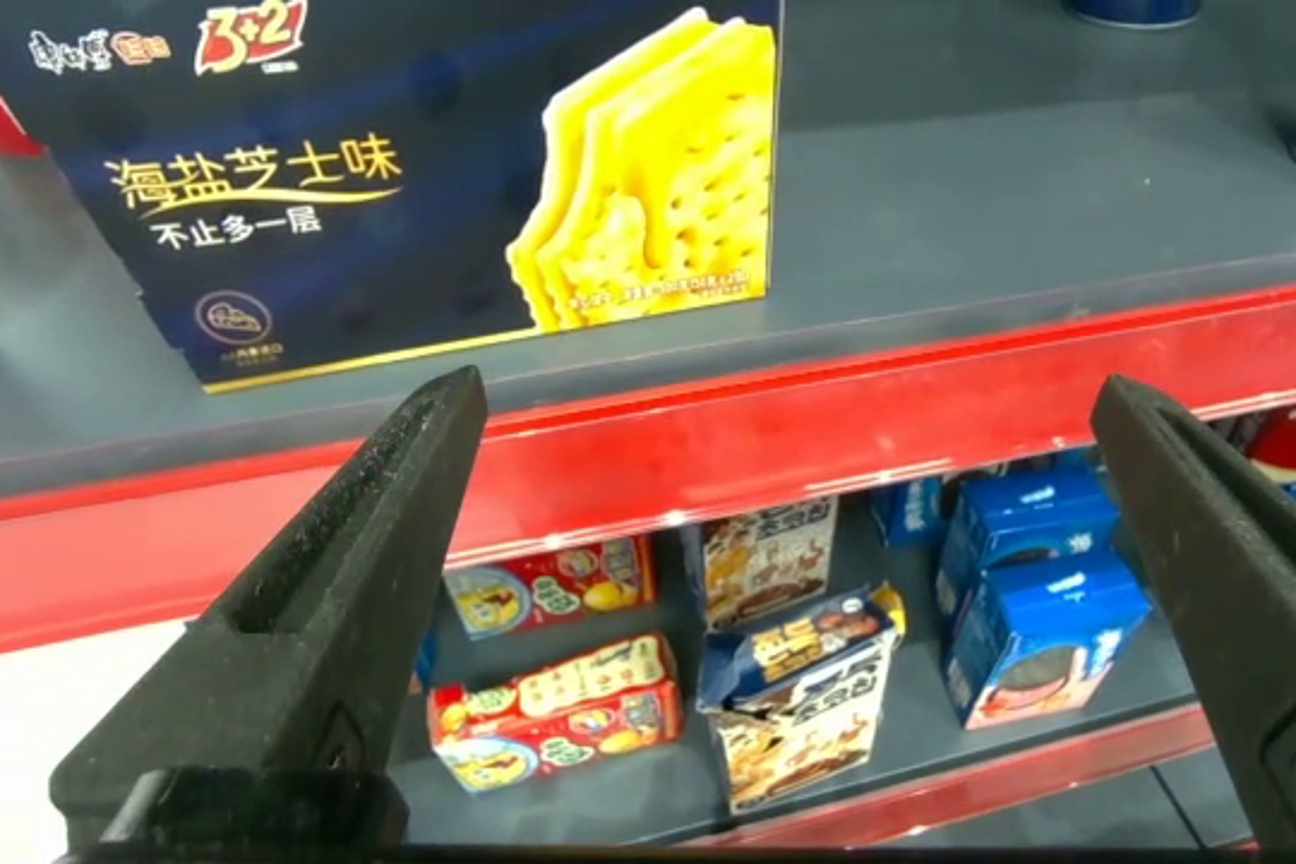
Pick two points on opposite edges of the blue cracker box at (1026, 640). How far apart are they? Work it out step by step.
Real size ≈ 12.7 cm
Endpoints: (948, 657), (1143, 617)
Size in the image = sqrt((1143 - 948)^2 + (657 - 617)^2) = 199 px
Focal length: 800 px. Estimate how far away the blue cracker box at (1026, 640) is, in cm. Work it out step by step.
Depth = focal length * real size / size in the image = 800 * 12.7 / 199 = 51.1 cm
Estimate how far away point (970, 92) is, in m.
0.33
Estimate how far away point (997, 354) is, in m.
0.23
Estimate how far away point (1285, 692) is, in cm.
8.6
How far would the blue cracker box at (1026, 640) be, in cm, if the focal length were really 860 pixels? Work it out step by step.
Depth = focal length * real size / size in the image = 860 * 12.7 / 199 = 54.9 cm
